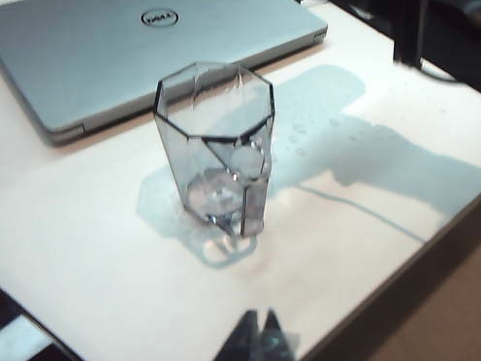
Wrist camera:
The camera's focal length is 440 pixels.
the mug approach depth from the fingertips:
6.6 inches
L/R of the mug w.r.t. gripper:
Left
